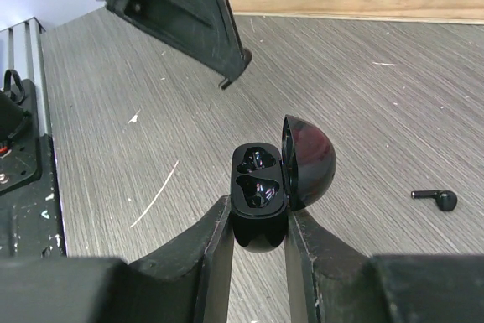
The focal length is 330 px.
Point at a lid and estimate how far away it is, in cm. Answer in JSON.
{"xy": [308, 153], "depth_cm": 11.5}
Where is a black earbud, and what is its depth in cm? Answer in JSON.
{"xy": [446, 199], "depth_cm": 25.0}
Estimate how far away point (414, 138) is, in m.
0.30
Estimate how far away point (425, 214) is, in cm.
25.7
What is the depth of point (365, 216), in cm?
26.5
